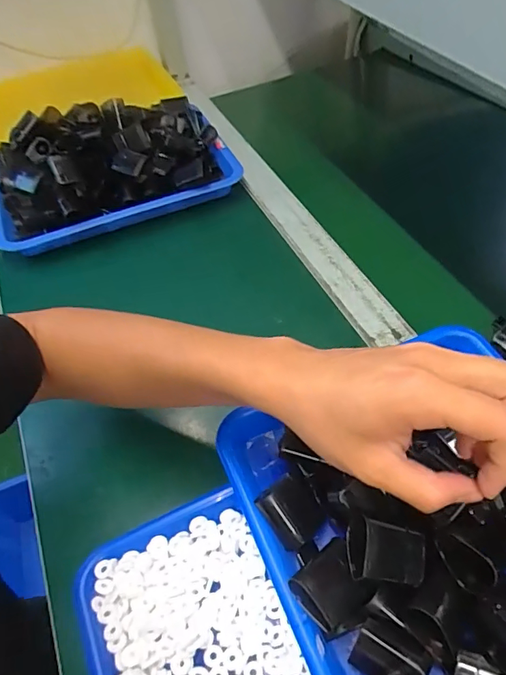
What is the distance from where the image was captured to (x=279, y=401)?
25.4 cm

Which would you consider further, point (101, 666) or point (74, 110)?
point (74, 110)

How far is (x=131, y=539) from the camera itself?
0.349 meters

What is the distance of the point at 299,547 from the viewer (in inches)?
11.94

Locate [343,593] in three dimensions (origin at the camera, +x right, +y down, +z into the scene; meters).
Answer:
(0.057, 0.160, 0.272)

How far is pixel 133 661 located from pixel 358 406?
242 millimetres

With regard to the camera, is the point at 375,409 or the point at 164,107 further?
the point at 164,107

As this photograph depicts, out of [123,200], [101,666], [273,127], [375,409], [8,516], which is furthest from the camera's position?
[8,516]

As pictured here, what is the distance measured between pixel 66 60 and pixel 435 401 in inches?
37.76

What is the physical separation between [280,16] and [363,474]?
129.9cm

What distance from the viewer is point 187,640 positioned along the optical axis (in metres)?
0.308

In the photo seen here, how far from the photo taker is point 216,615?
0.319 m

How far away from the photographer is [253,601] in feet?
1.058

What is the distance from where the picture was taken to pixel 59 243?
24.92 inches

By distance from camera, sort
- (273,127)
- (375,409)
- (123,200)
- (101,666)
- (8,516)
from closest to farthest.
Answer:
1. (375,409)
2. (101,666)
3. (123,200)
4. (273,127)
5. (8,516)

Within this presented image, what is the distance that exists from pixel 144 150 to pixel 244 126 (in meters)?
0.425

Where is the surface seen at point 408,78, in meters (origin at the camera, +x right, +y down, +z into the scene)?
(0.325, -0.524, 1.003)

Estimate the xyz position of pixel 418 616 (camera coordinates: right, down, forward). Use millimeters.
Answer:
(102, 173, 265)

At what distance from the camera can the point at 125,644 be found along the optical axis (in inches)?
12.01

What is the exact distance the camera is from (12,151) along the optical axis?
27.61 inches

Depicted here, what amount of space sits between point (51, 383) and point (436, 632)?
1.049 ft

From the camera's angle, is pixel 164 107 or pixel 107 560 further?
pixel 164 107

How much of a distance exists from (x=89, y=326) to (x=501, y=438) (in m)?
0.283
